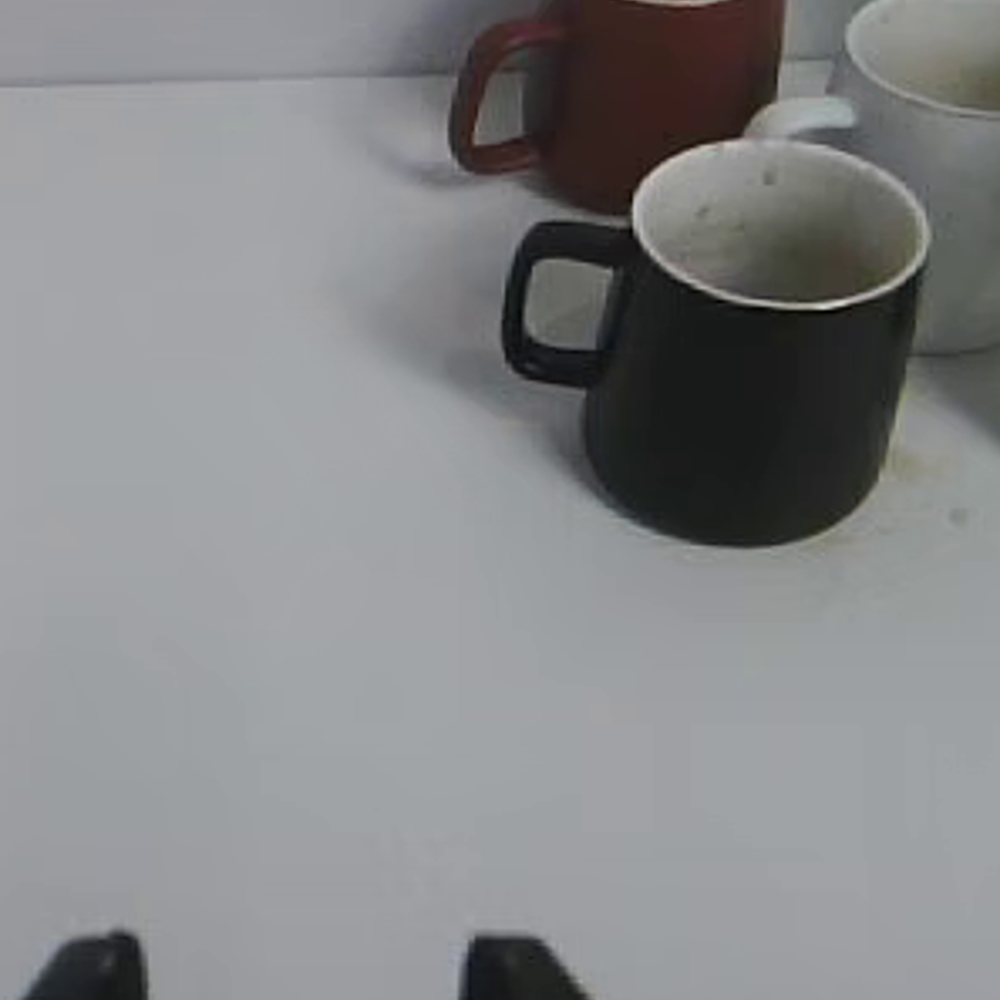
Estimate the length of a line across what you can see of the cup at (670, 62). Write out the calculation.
Real span ≈ 9.1 cm
Edges: (527, 17), (771, 94)
Span in pixels = sqrt((771 - 527)^2 + (94 - 17)^2) = 256 px
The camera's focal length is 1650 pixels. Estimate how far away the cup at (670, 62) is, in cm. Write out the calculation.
Distance from the camera = focal length * real span / span in pixels = 1650 * 9.1 / 256 = 58.7 cm
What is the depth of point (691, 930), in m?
0.402
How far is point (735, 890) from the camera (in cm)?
41.0
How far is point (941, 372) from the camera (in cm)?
54.8
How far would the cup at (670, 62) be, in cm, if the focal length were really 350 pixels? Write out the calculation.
Distance from the camera = focal length * real span / span in pixels = 350 * 9.1 / 256 = 12.4 cm
